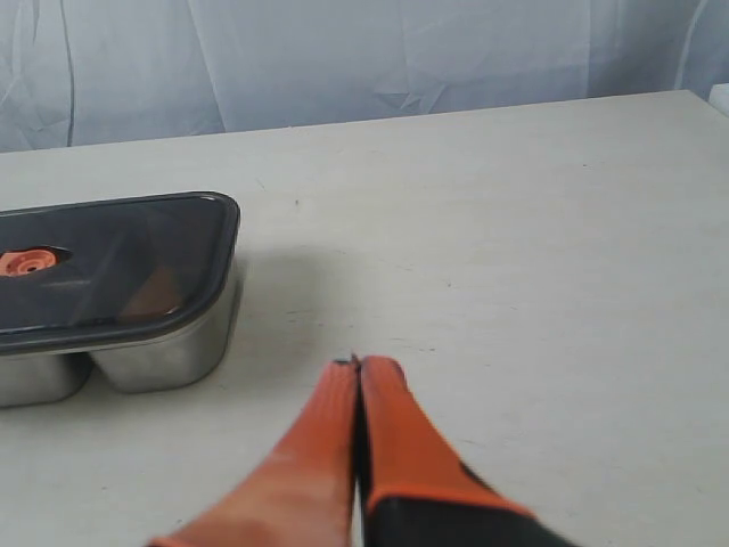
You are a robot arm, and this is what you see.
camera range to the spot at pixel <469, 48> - 27.7 in
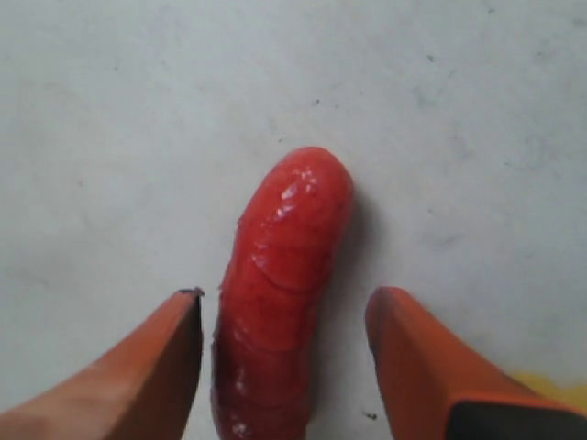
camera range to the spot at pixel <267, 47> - 5.0 in
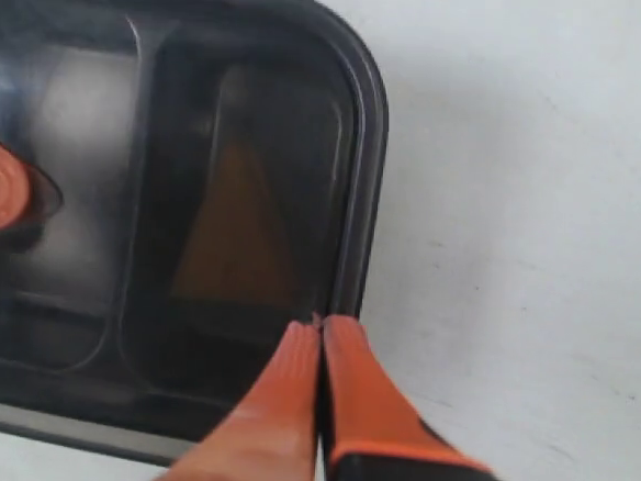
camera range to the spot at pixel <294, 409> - 3.2 in
